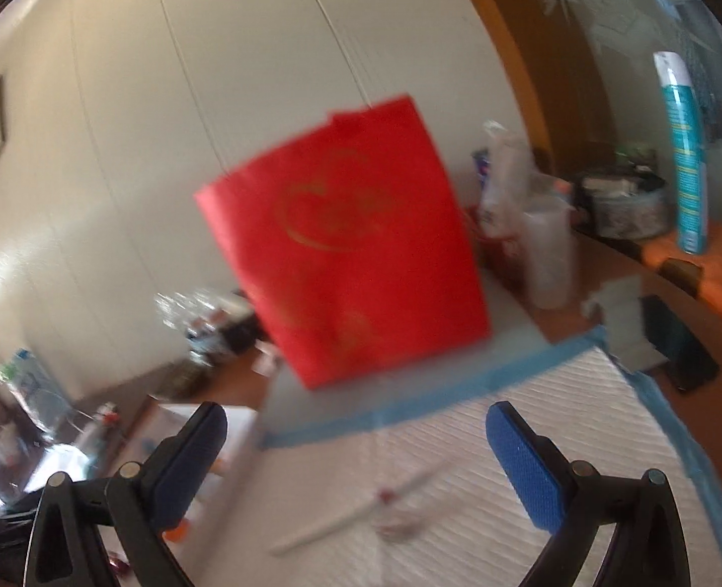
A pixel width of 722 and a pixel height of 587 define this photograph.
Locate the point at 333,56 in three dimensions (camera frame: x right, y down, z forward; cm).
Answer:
(-6.5, -58.5, 59.9)

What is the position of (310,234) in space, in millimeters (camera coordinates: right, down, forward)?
(-51, -60, 313)

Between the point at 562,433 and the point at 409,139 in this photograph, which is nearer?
the point at 562,433

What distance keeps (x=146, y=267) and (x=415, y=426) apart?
0.922 m

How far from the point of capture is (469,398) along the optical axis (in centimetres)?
30.3

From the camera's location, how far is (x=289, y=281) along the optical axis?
337mm

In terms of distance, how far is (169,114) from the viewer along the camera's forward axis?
2.067ft

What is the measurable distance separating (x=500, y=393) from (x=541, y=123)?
25.81 inches

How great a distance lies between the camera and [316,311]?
1.146 ft

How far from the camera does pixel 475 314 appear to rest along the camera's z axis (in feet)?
1.140

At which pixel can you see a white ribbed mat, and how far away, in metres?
[535,414], 0.247 metres

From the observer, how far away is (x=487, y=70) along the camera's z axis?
0.601m

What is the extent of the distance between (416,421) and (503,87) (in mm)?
809

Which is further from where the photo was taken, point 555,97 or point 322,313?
point 555,97

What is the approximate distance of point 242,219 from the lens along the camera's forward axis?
30.7cm

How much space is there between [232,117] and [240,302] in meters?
0.477

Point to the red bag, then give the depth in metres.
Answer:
(343, 243), 0.315 metres

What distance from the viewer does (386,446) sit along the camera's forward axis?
0.289m

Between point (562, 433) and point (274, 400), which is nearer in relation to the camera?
point (562, 433)

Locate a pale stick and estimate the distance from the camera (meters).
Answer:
(337, 525), 0.219 meters
